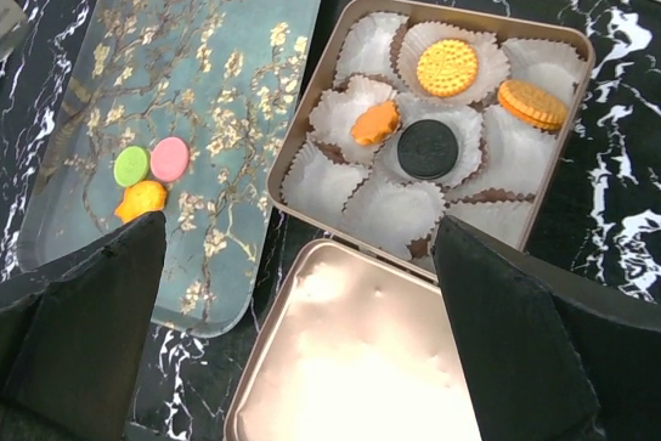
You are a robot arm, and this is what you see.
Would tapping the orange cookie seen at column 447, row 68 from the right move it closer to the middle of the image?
yes
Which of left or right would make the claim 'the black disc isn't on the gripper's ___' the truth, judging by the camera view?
left
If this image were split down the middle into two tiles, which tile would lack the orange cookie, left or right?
left
